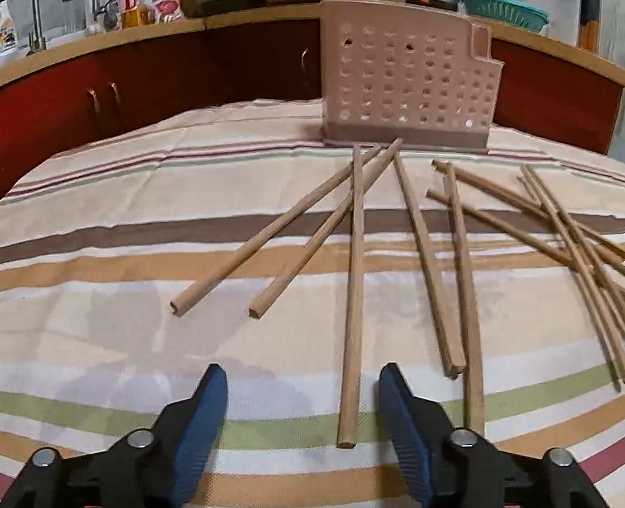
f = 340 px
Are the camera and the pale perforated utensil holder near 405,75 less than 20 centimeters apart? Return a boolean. False
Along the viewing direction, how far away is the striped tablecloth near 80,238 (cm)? 20.9
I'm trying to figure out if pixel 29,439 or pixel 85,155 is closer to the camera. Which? pixel 29,439
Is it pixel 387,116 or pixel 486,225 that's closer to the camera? pixel 486,225
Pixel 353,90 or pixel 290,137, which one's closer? pixel 353,90
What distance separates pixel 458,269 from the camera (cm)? 17.9
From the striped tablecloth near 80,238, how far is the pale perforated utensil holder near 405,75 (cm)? 30.3
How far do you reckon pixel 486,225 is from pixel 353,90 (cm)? 17.0
